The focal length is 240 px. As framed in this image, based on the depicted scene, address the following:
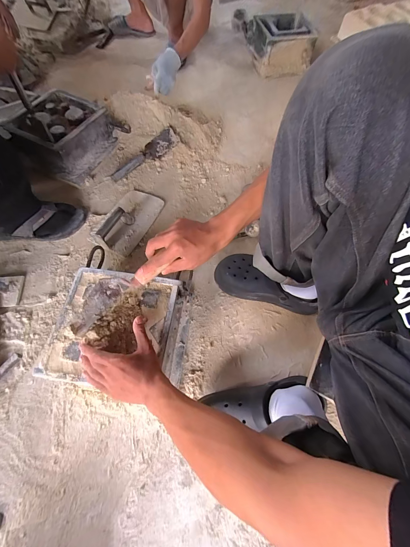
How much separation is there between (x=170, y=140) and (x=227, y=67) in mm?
684

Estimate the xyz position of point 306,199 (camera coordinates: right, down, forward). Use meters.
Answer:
(0.117, -0.086, 0.281)

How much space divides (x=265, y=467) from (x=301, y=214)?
0.881 ft

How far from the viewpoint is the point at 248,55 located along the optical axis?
4.016 ft

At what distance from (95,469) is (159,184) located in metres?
0.769

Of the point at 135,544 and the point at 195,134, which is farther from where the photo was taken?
the point at 195,134

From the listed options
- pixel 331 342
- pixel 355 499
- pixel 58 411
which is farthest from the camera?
pixel 58 411

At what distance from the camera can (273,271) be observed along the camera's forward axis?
484 mm

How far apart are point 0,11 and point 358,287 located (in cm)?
97.8

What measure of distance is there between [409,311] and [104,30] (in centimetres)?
179.7

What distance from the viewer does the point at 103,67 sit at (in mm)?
1139

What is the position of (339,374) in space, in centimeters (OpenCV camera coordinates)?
(21.0, 15.9, 38.0)

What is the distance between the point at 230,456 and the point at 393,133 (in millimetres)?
308

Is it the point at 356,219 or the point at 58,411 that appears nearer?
the point at 356,219

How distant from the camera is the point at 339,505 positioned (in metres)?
0.154

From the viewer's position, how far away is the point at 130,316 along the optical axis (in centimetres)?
48.0

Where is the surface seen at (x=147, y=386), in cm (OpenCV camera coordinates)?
(-9.2, 18.2, 39.1)

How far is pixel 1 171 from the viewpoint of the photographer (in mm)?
368

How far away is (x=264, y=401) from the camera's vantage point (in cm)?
44.3

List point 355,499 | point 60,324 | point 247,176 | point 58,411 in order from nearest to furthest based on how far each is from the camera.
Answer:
point 355,499 → point 60,324 → point 58,411 → point 247,176

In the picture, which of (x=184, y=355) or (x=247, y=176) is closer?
(x=184, y=355)

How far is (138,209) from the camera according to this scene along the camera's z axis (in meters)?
0.766

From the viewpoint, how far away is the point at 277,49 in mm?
1054
